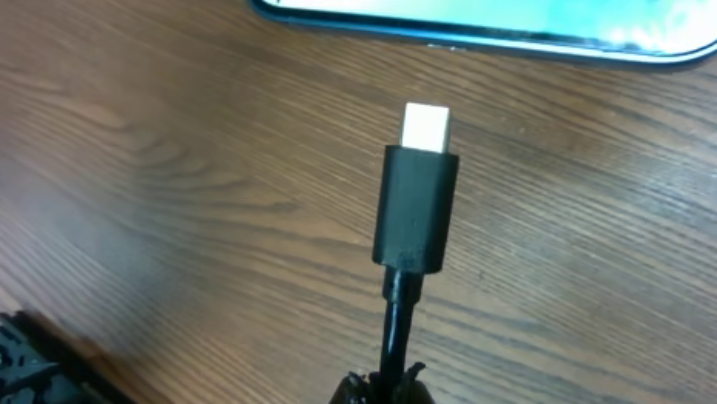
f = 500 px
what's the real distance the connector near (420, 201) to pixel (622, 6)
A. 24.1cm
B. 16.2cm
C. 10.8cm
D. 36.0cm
A
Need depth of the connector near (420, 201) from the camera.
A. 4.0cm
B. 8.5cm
B
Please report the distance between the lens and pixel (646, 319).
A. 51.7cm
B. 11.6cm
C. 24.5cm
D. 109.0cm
C
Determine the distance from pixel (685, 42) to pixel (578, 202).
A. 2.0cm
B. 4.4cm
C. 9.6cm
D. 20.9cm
C
